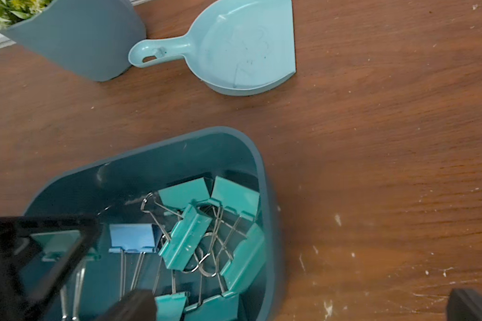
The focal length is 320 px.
Of the gripper's right or left sides in the wrist camera view, which one lacks the dustpan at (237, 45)?
Right.
Looking through the wrist camera, on which side of the gripper would you not find the teal clip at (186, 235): right or left?
Right.
If the gripper must move toward the dustpan, should it shift left or right in this view?
Left.
